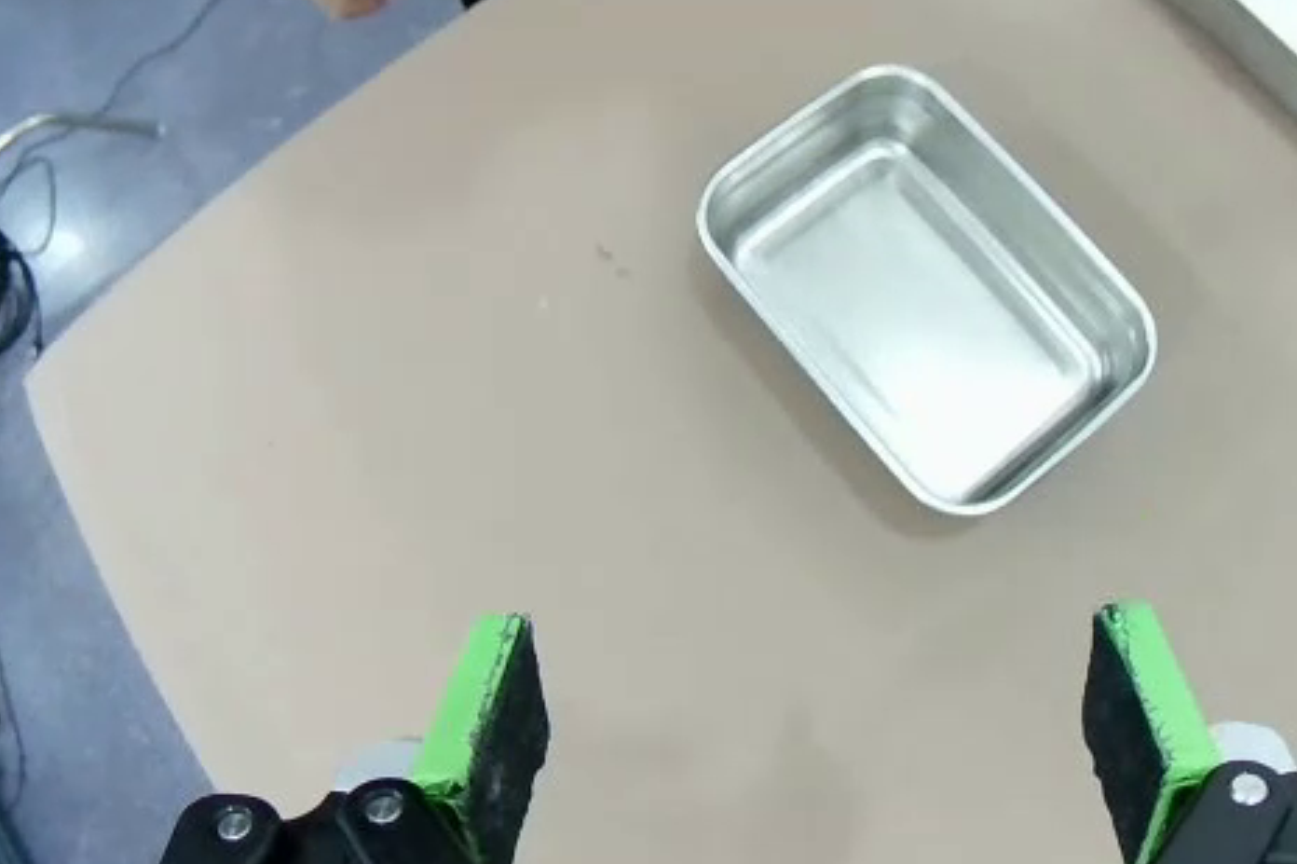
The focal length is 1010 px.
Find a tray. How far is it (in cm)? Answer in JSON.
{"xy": [935, 292], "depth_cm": 46.2}
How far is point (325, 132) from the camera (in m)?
0.50
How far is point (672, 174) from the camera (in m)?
0.48
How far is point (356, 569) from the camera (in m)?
0.44
